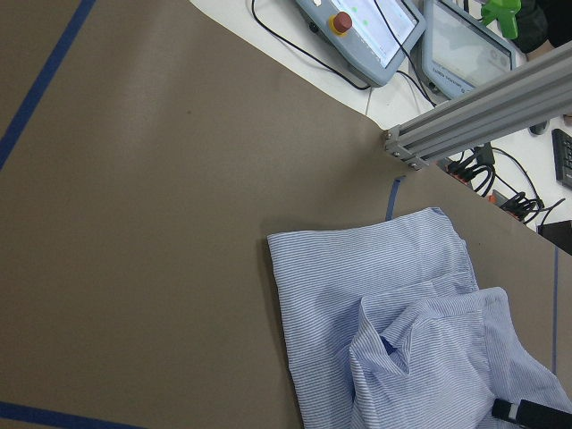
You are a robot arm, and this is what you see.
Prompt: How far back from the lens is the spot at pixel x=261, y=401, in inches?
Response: 15.4

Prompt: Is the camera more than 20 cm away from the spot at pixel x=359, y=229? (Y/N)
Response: Y.

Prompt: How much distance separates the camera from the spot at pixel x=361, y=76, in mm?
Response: 693

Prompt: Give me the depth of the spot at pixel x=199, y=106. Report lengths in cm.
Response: 41.8

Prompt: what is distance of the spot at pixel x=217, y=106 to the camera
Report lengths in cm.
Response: 42.8

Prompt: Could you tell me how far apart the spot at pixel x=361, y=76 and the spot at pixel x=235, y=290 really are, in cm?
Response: 45.7

